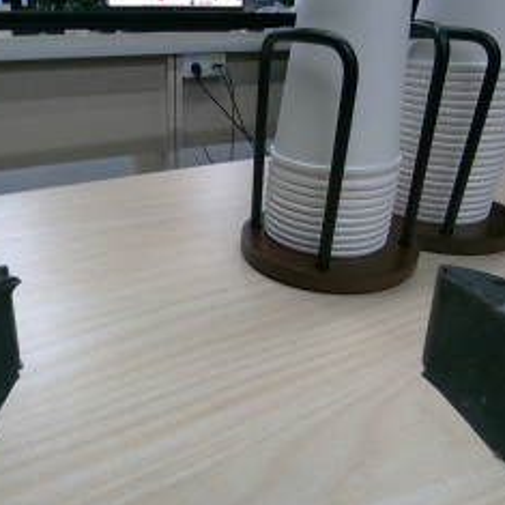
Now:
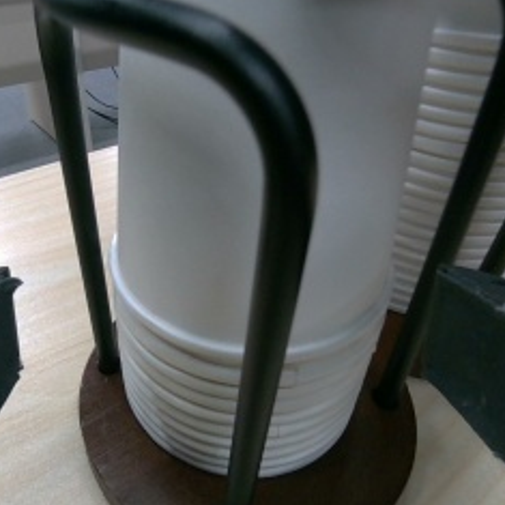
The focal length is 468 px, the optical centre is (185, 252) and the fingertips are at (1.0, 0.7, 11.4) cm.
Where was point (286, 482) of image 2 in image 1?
[347, 260]
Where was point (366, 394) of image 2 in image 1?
[393, 243]
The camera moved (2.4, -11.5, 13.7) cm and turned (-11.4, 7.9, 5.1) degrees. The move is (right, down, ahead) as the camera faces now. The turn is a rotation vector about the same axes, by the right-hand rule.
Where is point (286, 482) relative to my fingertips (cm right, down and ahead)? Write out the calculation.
In image 1: (347, 260)
Lens distortion: small
With the camera's turn undone = (347, 260) rotated by (11.4, -7.9, -5.1) degrees = (276, 156)
Shift in y = 156 - 482 = -326 px
Pixels from centre = 156 - 252 = -96 px
Depth = (focal length * move down - pixels from centre * move ahead) / shift = (468 * (-11.5) - (-96) * 13.7) / (-326) = (-5382 - (-1315.2)) / (-326) = -4066.8 / (-326) = 12.5 cm
Right of the camera = (x - centre x) * depth / focal length = (286 - 185) * 12.5 / 468 = 2.7 cm
Down from the camera = (y - centre y) * depth / focal length = (482 - 252) * 12.5 / 468 = 6.1 cm
Offset = (right, down, depth) - fingertips = (2.7, 6.1, 12.5) - (1.0, 0.7, 11.4) = (1.7, 5.4, 1.1) cm
If I closed now, would that point be between the fingertips? no
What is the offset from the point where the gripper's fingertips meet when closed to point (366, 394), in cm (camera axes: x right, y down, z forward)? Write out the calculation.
In image 1: (393, 243)
Lens distortion: small
With the camera's turn undone = (393, 243) rotated by (11.4, -7.9, -5.1) degrees = (318, 136)
Shift in y = 136 - 394 = -258 px
Pixels from centre = 136 - 252 = -116 px
Depth = (focal length * move down - pixels from centre * move ahead) / shift = (468 * (-11.5) - (-116) * 13.7) / (-258) = (-5382 - (-1589.2)) / (-258) = -3792.8 / (-258) = 14.7 cm
Right of the camera = (x - centre x) * depth / focal length = (366 - 185) * 14.7 / 468 = 5.7 cm
Down from the camera = (y - centre y) * depth / focal length = (394 - 252) * 14.7 / 468 = 4.5 cm
Offset = (right, down, depth) - fingertips = (5.7, 4.5, 14.7) - (1.0, 0.7, 11.4) = (4.7, 3.8, 3.3) cm
If I closed now, would that point be between the fingertips? no
